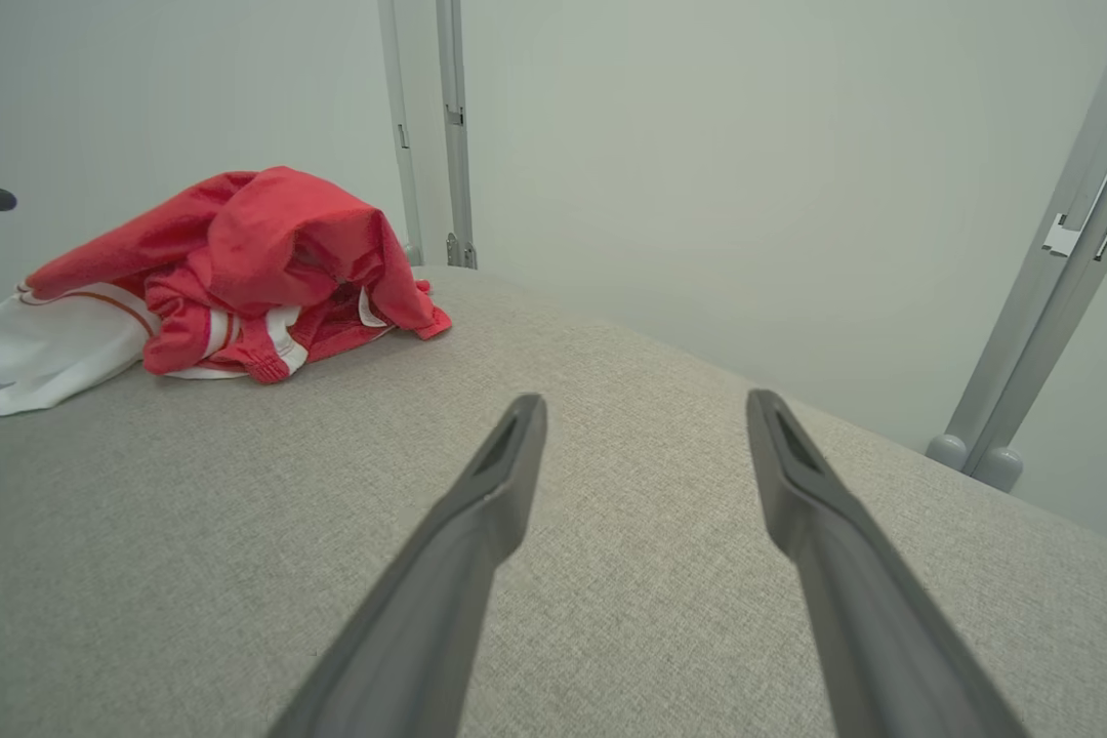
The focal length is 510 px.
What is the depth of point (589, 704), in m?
0.17
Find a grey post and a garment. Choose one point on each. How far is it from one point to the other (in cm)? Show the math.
Grey post: pixel (1079, 236), depth ≈ 45.1 cm
Garment: pixel (239, 265), depth ≈ 29.4 cm
Difference in the image plane ≈ 64.5 cm
Depth difference = 45.1 - 29.4 = 15.7 cm
Total distance = sqrt(difference in the image plane^2 + depth difference^2) = sqrt(64.5^2 + 15.7^2) = 66.4 cm
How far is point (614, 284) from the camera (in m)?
0.81
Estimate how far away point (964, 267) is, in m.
0.51
